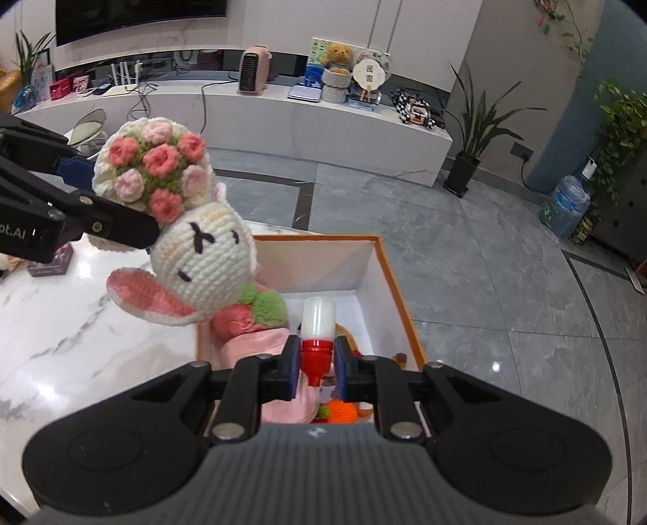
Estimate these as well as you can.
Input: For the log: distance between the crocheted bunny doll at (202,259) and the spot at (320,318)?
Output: 2.6 inches.
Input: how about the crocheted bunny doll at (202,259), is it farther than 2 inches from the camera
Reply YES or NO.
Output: YES.
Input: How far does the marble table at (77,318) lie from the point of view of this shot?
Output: 13.3 inches.
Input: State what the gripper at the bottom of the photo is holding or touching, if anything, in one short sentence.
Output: The gripper has a small white and red object between its jaws.
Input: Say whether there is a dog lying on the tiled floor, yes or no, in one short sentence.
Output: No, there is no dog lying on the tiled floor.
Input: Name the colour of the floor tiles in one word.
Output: Grey
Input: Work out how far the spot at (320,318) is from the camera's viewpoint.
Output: 5.9 inches.
